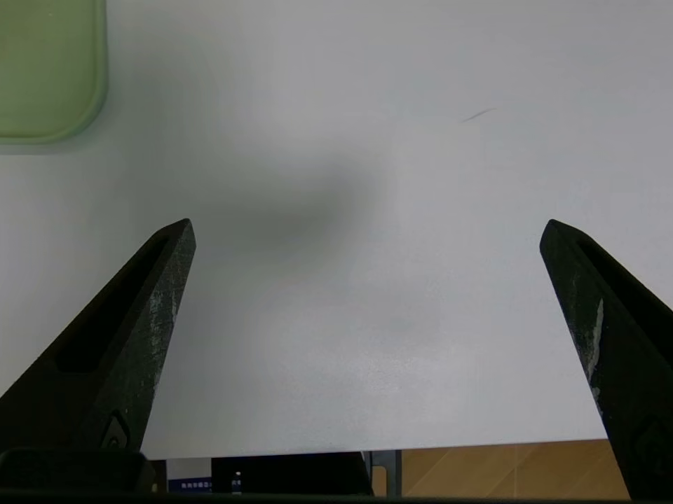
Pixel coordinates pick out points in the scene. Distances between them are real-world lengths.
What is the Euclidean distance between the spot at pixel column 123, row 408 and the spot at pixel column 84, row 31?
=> 22.9 cm
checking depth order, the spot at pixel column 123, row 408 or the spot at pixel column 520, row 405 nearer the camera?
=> the spot at pixel column 123, row 408
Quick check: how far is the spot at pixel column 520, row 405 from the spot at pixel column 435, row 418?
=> 5.1 cm
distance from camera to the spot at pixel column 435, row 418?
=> 26.0 cm
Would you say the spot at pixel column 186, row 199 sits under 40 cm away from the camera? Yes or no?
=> yes
